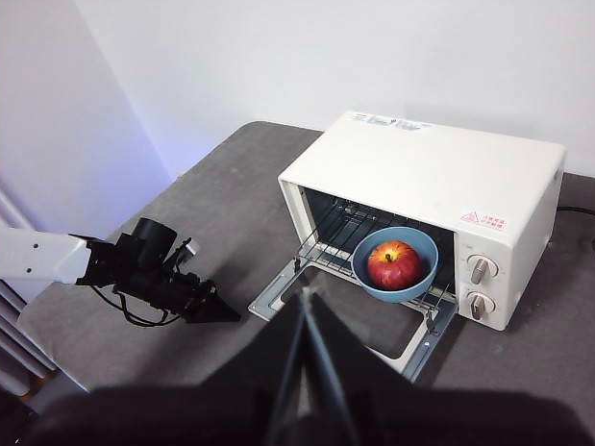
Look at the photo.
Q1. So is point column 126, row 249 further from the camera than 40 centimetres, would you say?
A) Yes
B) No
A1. A

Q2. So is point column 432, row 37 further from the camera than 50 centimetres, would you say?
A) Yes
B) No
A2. A

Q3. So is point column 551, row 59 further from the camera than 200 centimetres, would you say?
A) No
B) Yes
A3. A

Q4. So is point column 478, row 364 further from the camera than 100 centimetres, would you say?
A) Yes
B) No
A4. B

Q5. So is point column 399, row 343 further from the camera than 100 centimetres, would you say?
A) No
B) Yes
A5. A

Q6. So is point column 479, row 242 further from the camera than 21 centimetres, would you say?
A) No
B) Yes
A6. B

